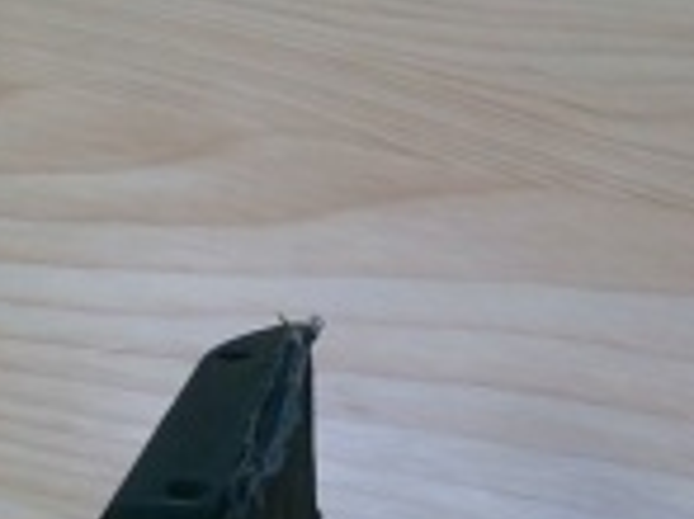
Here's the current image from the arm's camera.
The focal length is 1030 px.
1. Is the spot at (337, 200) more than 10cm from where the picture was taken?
Yes
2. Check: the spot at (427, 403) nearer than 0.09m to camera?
No
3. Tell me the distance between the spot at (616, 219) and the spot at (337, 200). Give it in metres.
0.051m
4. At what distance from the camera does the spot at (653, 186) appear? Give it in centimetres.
18.5cm
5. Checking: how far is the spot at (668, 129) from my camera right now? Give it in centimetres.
19.4cm
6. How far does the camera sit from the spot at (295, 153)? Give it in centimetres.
20.1cm
